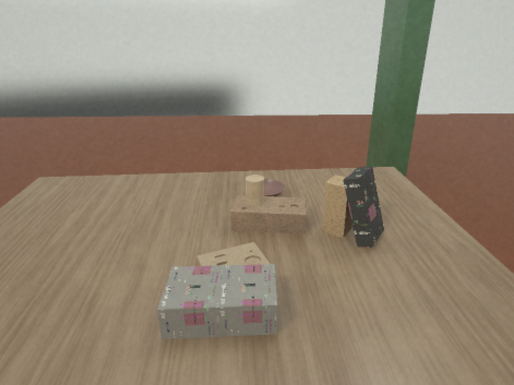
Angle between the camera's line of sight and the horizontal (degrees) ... 25 degrees
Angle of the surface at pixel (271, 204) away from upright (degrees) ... 90 degrees
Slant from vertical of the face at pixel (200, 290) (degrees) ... 90 degrees
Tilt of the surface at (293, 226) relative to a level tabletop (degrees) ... 90 degrees
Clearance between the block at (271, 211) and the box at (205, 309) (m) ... 0.153 meters
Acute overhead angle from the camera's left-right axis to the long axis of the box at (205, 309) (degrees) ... 0 degrees
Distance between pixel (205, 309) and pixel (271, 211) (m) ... 0.253 meters
